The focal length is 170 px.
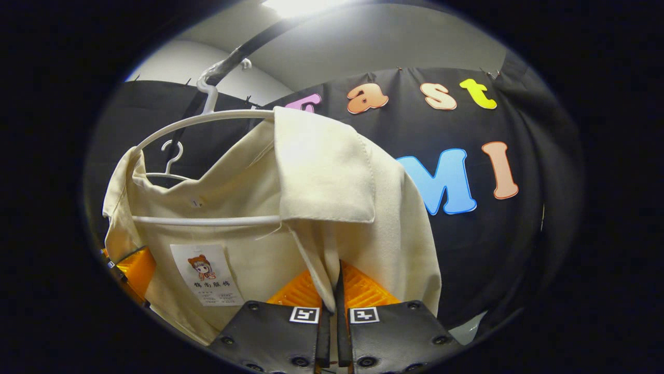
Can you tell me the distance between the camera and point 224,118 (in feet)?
0.34

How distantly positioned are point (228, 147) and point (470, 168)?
130.2 cm

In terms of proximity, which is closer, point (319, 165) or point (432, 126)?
point (319, 165)

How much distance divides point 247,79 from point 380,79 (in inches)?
74.96

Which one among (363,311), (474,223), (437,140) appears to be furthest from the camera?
(437,140)

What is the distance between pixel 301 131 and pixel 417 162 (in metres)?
0.61

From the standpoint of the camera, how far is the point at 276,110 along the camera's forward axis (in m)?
0.10

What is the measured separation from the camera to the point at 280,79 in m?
1.93

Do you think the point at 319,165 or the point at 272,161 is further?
the point at 272,161

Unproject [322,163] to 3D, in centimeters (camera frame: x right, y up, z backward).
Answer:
(-0.6, 1.7, -8.9)

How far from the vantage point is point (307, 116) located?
10.8cm

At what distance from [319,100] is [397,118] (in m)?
0.50

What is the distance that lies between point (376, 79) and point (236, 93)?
5.957ft

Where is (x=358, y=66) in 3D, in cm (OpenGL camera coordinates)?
(33.8, 190.0, -161.9)

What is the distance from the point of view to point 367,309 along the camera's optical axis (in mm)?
63

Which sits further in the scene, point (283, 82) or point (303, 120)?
point (283, 82)

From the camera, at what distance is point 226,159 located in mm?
102

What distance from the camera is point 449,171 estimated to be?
0.53 m

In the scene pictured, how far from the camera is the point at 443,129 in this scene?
1.832ft

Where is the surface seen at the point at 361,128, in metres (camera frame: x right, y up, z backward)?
(0.131, 0.334, -0.729)

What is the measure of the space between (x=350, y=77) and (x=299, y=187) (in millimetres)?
1112

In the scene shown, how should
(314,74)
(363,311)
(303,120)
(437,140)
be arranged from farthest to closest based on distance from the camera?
(314,74)
(437,140)
(303,120)
(363,311)

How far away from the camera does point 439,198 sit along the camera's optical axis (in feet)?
1.74
